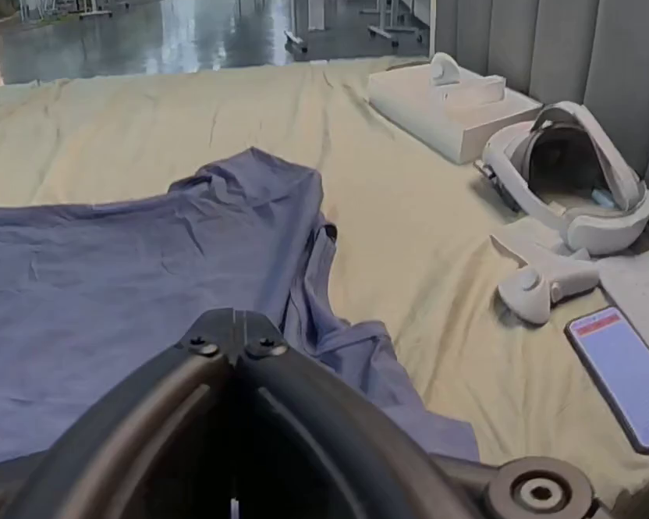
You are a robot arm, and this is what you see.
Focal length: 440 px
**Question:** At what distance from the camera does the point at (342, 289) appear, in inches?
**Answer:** 18.6 in.

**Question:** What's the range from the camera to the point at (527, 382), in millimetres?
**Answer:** 386 mm.

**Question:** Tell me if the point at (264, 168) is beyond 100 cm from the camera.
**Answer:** No.

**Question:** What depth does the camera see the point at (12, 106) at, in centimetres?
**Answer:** 84.0 cm.

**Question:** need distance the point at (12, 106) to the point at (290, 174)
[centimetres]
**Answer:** 76.9 cm.

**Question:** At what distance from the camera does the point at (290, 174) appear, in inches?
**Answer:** 24.2 in.

